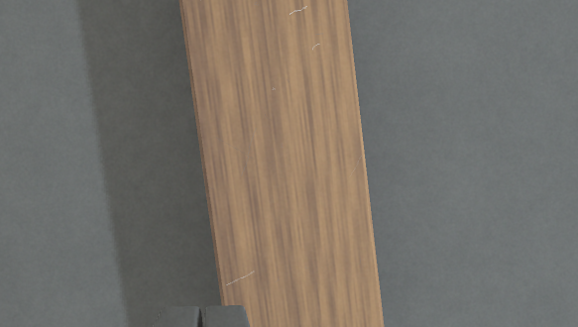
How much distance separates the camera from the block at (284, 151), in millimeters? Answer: 173 mm
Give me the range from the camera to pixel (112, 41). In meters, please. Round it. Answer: 0.20 m
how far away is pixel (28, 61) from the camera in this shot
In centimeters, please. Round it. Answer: 20 cm
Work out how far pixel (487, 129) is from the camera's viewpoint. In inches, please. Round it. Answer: 8 in
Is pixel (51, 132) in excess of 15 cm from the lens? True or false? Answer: true
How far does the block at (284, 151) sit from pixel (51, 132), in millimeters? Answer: 95 mm
